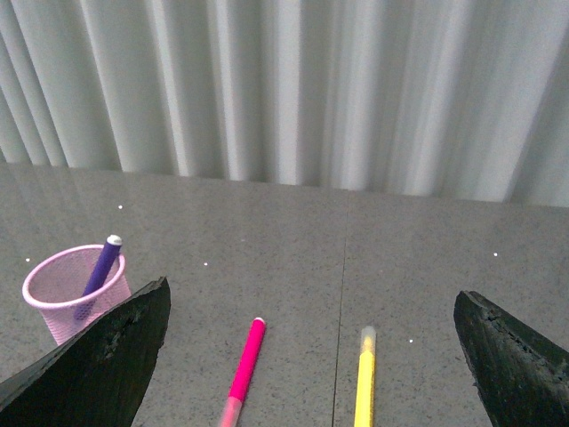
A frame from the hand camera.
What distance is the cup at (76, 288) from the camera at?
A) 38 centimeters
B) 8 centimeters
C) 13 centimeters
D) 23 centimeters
A) 38 centimeters
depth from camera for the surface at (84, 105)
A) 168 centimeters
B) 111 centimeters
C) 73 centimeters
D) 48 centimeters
C) 73 centimeters
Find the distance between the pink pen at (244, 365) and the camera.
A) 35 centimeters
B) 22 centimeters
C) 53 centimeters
A) 35 centimeters
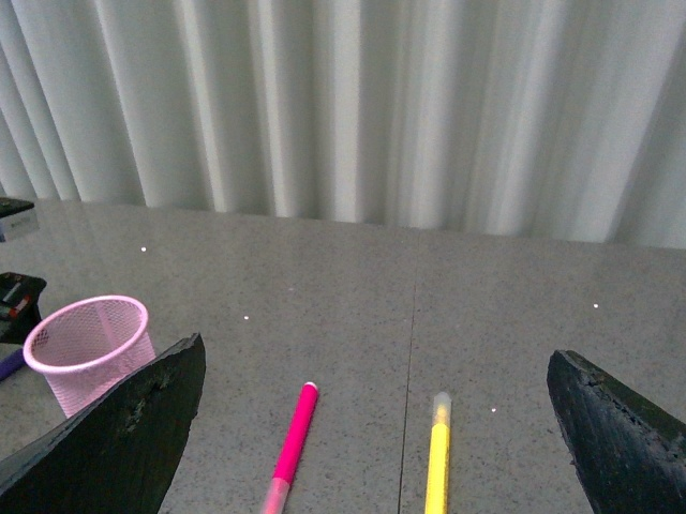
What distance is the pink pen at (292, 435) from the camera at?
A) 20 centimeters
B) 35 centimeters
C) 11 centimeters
B) 35 centimeters
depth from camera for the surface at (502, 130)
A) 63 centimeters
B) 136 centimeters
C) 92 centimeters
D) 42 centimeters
A) 63 centimeters
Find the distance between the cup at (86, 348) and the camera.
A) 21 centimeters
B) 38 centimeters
B) 38 centimeters
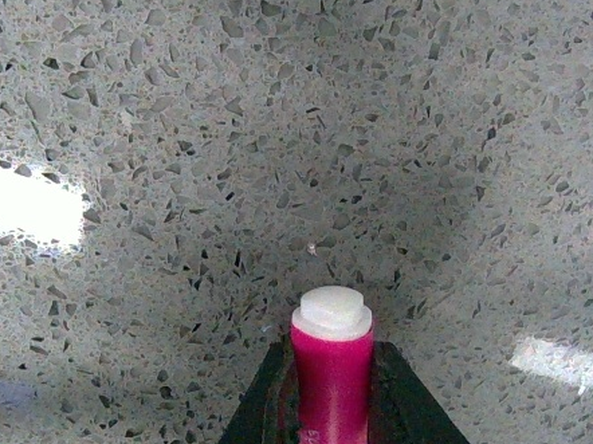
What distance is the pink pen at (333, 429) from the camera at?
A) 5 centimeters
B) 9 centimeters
B) 9 centimeters
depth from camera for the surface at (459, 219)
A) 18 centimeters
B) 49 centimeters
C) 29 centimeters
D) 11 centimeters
D) 11 centimeters
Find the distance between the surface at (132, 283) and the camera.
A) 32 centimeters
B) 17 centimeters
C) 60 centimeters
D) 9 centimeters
D) 9 centimeters
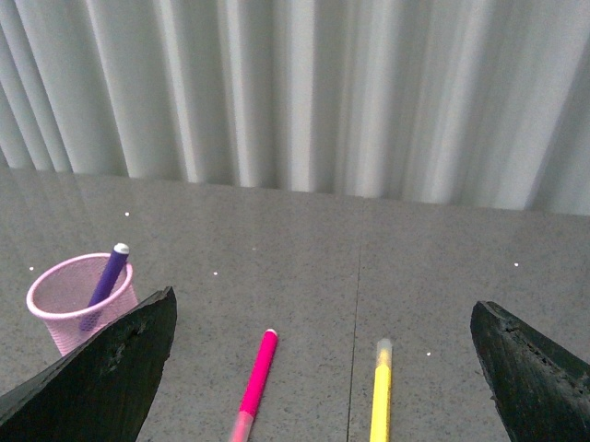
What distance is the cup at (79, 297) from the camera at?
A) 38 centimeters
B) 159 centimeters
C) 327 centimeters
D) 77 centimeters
A) 38 centimeters
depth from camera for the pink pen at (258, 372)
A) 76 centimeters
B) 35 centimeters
B) 35 centimeters
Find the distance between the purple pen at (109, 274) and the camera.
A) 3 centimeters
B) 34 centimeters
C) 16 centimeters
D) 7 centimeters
B) 34 centimeters
